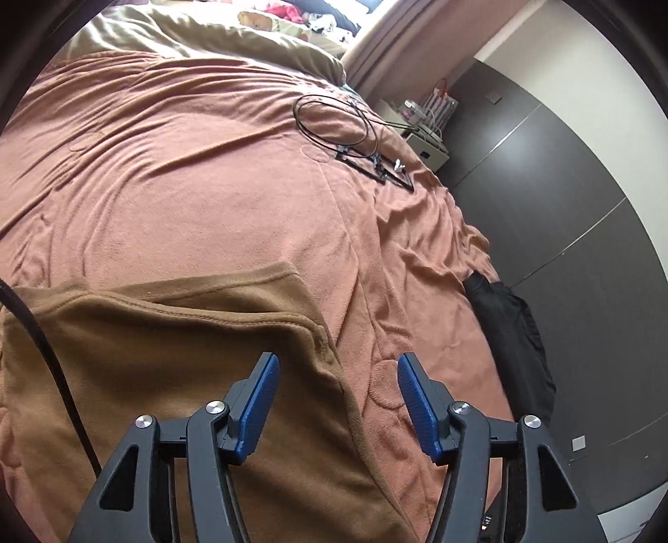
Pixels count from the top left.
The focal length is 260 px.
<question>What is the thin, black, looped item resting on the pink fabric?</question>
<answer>A coiled cable</answer>
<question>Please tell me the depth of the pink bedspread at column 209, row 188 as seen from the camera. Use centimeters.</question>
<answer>Along the camera's viewing axis, the pink bedspread at column 209, row 188 is 24.7 cm out.</answer>
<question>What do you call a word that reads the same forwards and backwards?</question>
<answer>A palindrome</answer>
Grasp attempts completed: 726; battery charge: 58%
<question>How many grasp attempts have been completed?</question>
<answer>726 grasp attempts have been completed.</answer>
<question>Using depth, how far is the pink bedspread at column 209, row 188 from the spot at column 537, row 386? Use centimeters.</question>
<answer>In the real scene, the pink bedspread at column 209, row 188 and the spot at column 537, row 386 are separated by 63.8 cm, point to point.</answer>
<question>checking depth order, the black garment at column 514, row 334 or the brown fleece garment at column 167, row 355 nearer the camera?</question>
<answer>The black garment at column 514, row 334 and the brown fleece garment at column 167, row 355 differ in depth, and the closer of them is the brown fleece garment.</answer>
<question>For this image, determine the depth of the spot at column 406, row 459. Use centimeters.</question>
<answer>From the lens, the spot at column 406, row 459 is about 19.3 cm away.</answer>
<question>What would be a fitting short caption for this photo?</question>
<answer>Robot gripper over a rumpled bed</answer>
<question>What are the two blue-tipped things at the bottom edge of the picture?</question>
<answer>Gripper fingers</answer>
